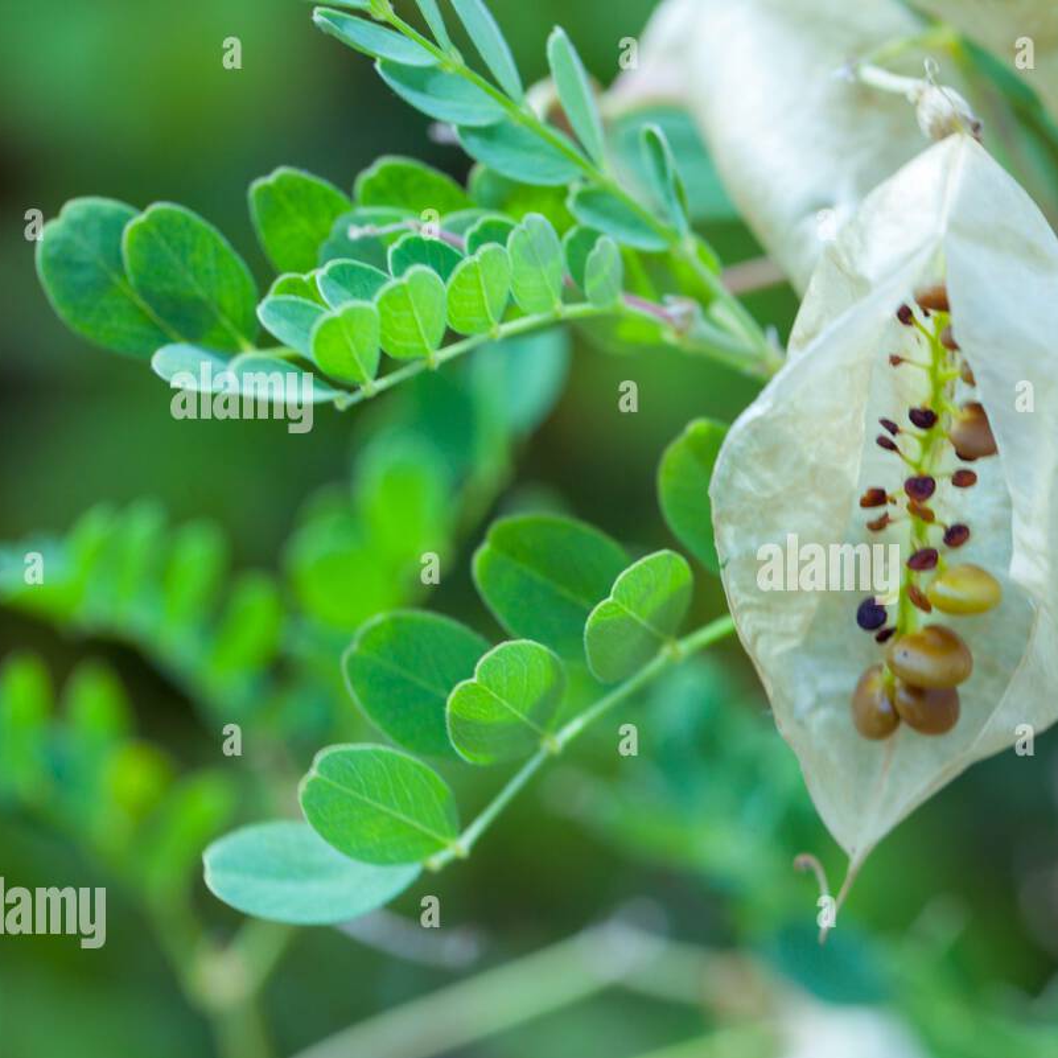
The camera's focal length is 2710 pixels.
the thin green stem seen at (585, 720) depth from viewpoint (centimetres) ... 23.2
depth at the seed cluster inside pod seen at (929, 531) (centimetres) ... 22.1
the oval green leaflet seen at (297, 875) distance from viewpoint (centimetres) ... 23.3
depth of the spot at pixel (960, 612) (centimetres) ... 21.3
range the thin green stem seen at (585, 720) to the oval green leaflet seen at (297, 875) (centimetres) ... 2.8
